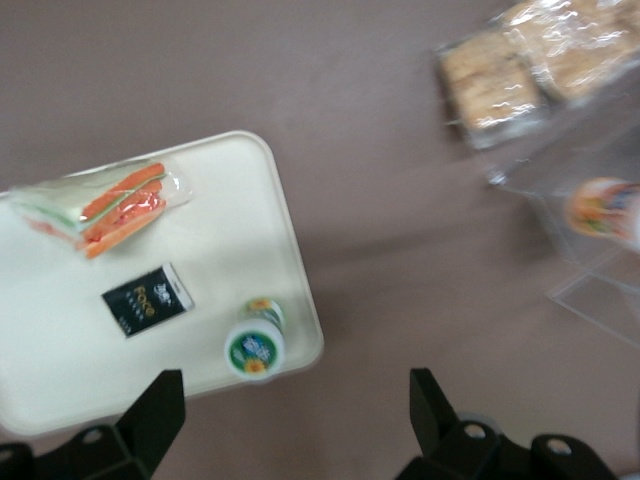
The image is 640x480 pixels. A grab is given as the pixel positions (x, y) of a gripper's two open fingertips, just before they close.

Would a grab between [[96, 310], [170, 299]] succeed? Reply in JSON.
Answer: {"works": false, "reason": "finger_hits_object"}

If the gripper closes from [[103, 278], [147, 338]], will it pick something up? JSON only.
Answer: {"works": true}

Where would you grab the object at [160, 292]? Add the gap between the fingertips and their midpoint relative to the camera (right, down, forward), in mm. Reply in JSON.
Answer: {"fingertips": [[136, 264], [162, 330]], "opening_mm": 79, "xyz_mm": [-190, 63, 418]}

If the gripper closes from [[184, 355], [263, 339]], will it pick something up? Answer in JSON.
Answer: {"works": false, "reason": "finger_hits_object"}

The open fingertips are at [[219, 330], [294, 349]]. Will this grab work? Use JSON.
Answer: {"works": true}

